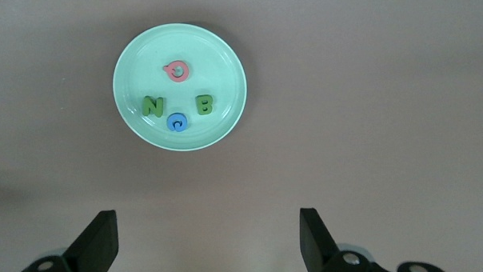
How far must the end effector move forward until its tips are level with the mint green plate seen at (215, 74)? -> 32.1 centimeters.
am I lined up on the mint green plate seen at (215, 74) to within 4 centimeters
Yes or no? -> No.
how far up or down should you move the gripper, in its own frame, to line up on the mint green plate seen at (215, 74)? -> 6.5 centimeters up.
